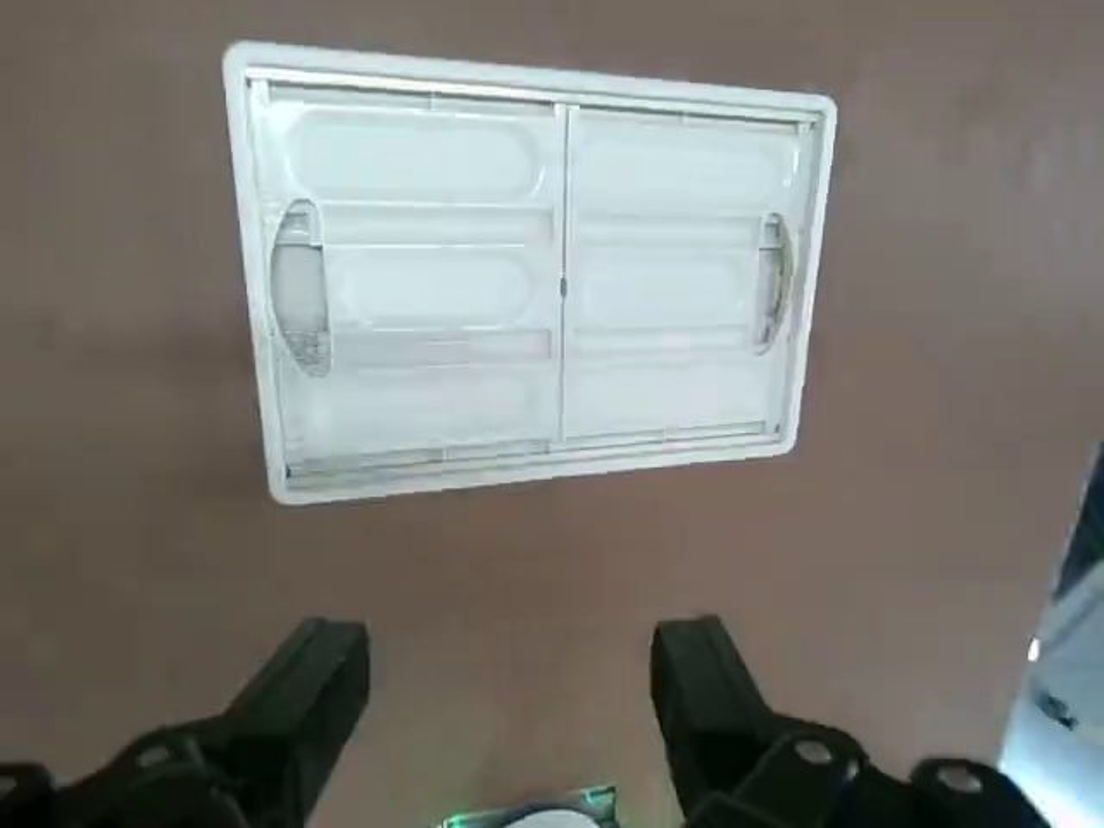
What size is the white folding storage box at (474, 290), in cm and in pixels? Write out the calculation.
Actual size ≈ 41.4 cm
Edges: (245, 270), (809, 321)
Size in the image = √((809 − 245)² + (321 − 270)²) = 566 px
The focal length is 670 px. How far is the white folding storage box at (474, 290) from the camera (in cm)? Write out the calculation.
Depth = focal length × actual size / size in the image = 670 × 41.4 / 566 = 49.0 cm
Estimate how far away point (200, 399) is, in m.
0.45
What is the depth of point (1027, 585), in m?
0.79
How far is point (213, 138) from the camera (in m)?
0.41
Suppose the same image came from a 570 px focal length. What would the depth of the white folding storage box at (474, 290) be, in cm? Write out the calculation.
Depth = focal length × actual size / size in the image = 570 × 41.4 / 566 = 41.7 cm
